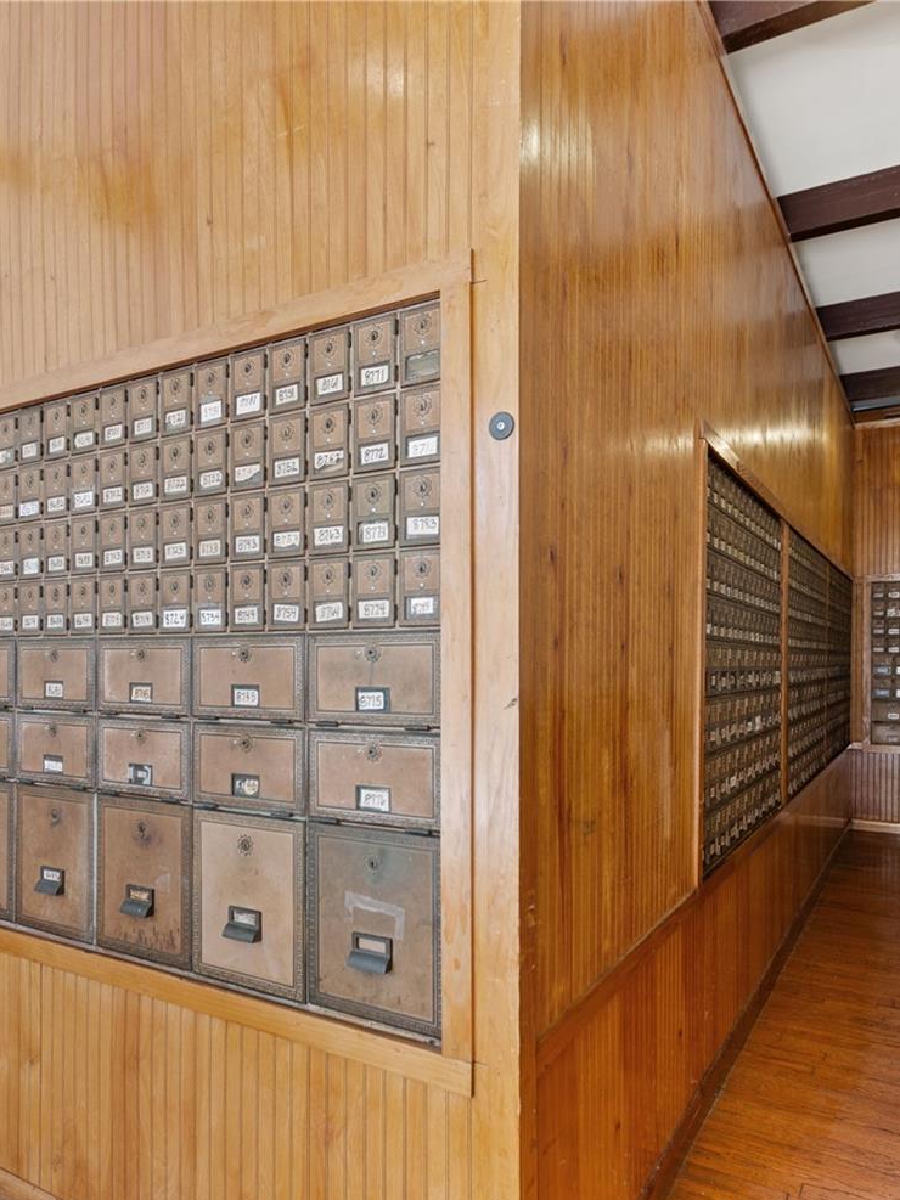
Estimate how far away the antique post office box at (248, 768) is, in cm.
145.0
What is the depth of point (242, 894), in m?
1.386
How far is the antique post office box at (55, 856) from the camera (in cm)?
171.1
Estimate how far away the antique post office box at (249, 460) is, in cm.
143.2
